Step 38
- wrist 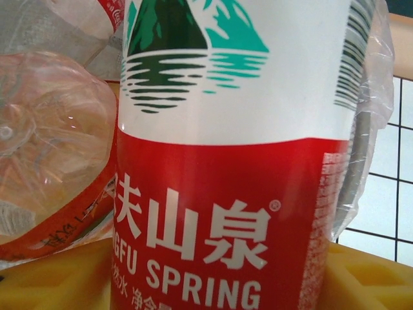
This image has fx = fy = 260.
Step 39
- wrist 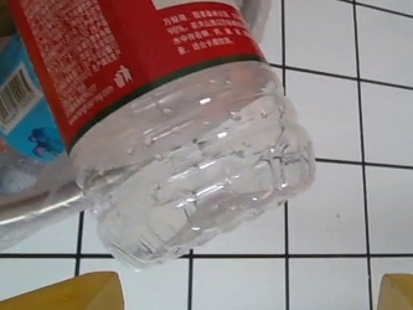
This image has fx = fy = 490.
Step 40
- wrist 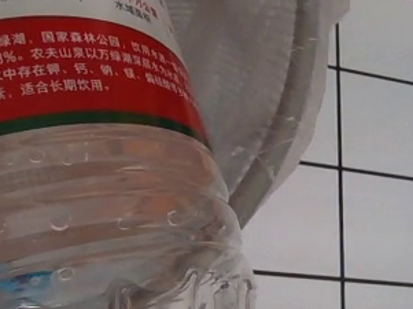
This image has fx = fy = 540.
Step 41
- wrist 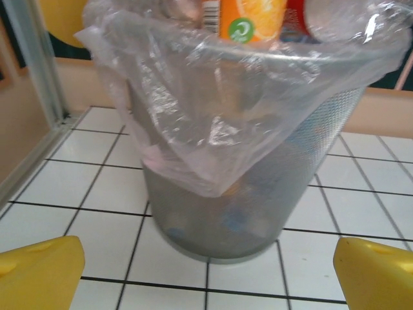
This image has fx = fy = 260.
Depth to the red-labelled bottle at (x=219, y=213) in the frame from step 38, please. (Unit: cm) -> About 5.7 cm
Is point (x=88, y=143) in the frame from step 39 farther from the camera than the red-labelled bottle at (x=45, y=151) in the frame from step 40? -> Yes
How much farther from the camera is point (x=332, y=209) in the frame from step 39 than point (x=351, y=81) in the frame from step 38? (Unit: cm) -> 45.8 cm
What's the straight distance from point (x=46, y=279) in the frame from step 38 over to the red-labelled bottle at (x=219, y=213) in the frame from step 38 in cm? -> About 5.0 cm
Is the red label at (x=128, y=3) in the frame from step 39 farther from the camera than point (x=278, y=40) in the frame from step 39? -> No
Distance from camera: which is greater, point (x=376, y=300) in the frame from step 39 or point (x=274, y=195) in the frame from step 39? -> Point (x=376, y=300) in the frame from step 39
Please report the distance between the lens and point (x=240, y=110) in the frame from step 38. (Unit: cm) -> About 5.5 cm
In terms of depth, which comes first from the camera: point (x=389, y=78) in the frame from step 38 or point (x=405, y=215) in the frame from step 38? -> Point (x=389, y=78) in the frame from step 38
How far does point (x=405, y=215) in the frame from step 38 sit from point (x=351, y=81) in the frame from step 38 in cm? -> About 48.5 cm
